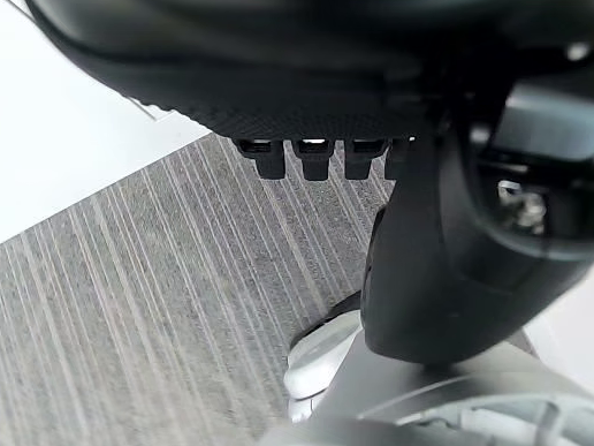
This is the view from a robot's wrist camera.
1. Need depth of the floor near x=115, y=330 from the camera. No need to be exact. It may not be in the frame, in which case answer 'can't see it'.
636 mm.
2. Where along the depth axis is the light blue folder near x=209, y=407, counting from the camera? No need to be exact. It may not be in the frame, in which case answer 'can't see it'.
can't see it
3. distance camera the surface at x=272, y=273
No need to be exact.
Maybe 598 mm.
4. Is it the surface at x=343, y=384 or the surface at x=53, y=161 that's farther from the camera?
Looks like the surface at x=53, y=161.
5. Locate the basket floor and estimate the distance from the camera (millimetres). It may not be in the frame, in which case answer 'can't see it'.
can't see it
